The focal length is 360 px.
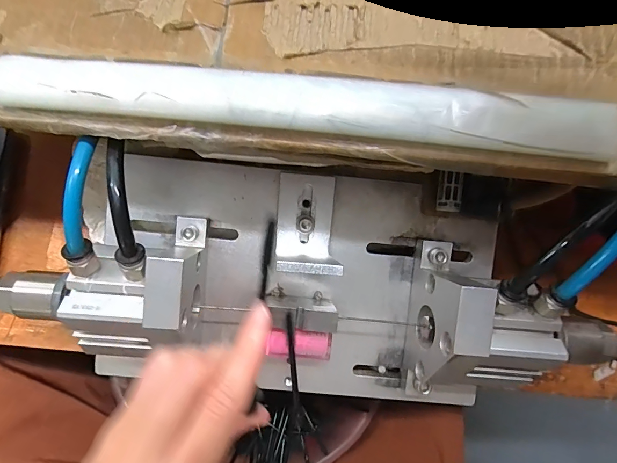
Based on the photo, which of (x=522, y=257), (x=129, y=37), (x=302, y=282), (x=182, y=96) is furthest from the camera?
(x=522, y=257)

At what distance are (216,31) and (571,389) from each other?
1.179 ft

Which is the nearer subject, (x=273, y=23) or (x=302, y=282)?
(x=273, y=23)

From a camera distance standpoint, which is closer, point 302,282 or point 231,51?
point 231,51

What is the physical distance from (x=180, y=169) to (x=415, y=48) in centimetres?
16.3

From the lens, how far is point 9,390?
33.0cm

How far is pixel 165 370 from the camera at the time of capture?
0.151 metres

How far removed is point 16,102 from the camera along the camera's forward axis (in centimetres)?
16.0

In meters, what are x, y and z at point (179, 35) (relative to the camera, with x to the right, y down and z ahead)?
(-0.068, -0.102, 0.183)

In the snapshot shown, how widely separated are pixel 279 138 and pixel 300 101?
0.020 metres

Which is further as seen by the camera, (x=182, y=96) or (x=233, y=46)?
(x=233, y=46)

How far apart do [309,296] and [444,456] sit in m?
0.282

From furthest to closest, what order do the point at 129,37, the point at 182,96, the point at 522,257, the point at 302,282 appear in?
the point at 522,257, the point at 302,282, the point at 129,37, the point at 182,96

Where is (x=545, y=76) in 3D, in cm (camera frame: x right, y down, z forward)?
(11.8, -7.8, 18.9)

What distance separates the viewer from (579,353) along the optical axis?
23.2 centimetres

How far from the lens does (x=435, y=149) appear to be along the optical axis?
0.580ft

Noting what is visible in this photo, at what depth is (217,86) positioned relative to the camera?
0.163m

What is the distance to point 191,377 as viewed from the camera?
0.146 meters

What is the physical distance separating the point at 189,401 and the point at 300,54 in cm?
17.0

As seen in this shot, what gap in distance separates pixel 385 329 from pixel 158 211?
18.3 cm

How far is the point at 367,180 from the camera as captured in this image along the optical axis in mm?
259

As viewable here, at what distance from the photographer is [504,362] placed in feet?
0.707

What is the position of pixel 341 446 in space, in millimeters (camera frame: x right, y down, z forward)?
(37, 250, 423)
